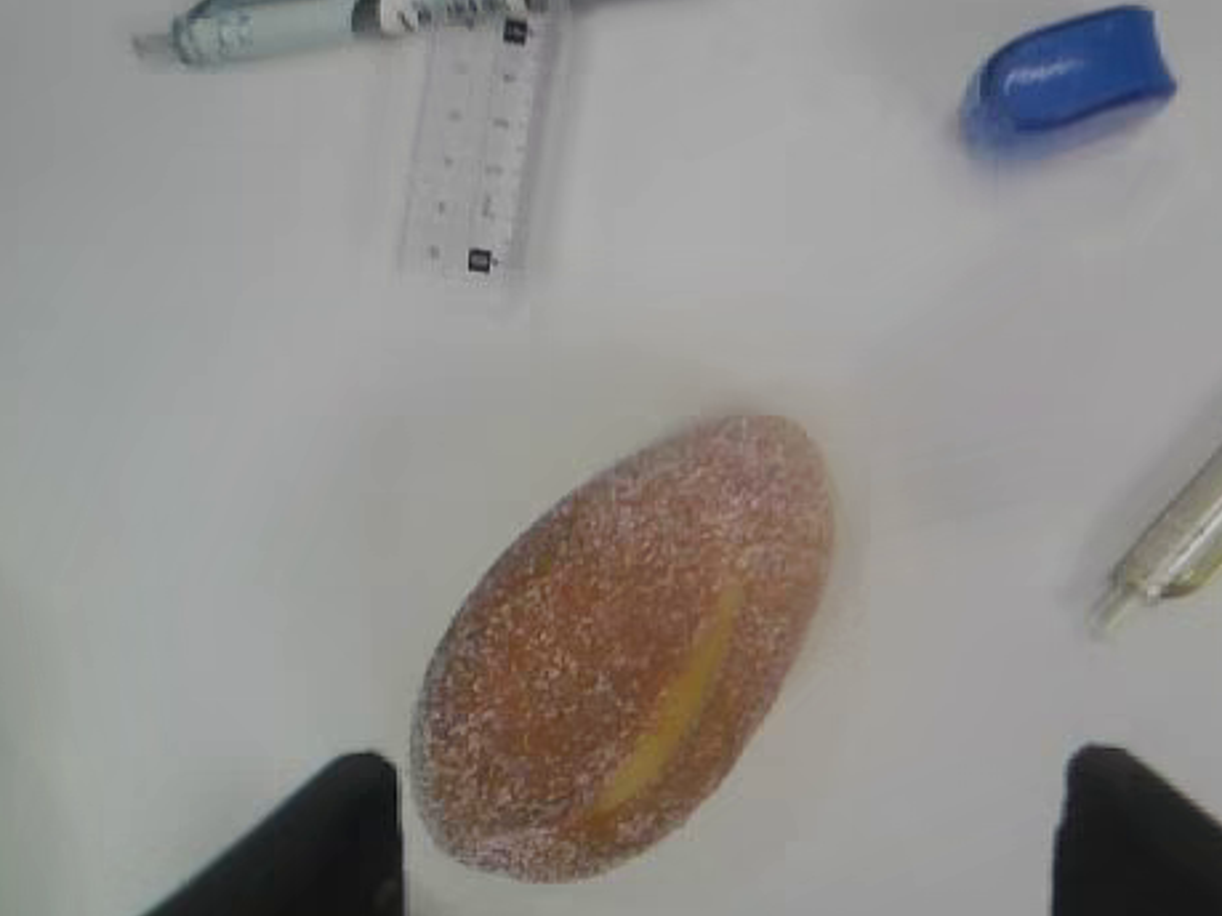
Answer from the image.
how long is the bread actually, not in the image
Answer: roughly 109 mm
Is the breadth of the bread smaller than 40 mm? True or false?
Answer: false
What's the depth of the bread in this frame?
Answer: roughly 239 mm
